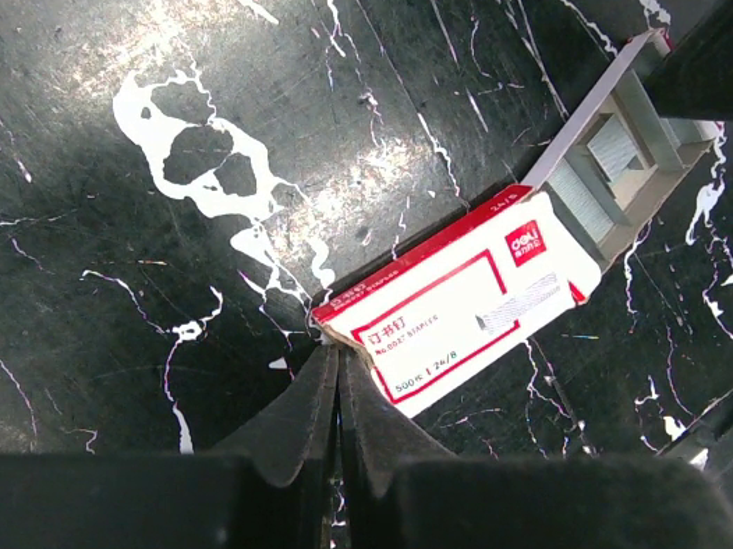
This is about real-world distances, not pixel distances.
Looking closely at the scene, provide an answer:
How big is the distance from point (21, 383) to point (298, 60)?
101mm

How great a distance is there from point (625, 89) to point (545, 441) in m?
0.11

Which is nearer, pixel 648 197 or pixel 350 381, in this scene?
pixel 350 381

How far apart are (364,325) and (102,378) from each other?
2.61 inches

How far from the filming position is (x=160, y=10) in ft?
0.39

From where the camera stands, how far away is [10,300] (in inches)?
4.70

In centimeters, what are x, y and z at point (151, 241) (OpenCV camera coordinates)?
(-5.1, -0.8, 12.8)

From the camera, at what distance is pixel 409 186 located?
0.482 feet

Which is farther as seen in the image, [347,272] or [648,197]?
[648,197]

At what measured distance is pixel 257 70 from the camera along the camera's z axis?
0.418 feet

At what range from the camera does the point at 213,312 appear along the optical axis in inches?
5.38

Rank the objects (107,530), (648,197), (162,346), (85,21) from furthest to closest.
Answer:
(648,197) → (162,346) → (85,21) → (107,530)

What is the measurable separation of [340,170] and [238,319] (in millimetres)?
46

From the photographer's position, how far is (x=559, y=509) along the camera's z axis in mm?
32

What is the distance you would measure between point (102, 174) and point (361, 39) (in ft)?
0.23

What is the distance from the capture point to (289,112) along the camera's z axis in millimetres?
132

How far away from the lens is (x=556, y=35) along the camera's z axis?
15.2 cm

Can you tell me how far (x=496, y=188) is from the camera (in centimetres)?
15.6

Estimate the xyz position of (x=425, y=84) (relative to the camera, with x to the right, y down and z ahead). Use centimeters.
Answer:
(1.5, -4.9, 14.2)

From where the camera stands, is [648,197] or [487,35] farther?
[648,197]

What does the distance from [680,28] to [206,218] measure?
14.7 cm

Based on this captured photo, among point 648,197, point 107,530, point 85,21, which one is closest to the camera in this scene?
point 107,530

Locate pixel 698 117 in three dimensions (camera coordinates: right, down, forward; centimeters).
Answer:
(9.1, -4.3, 15.4)
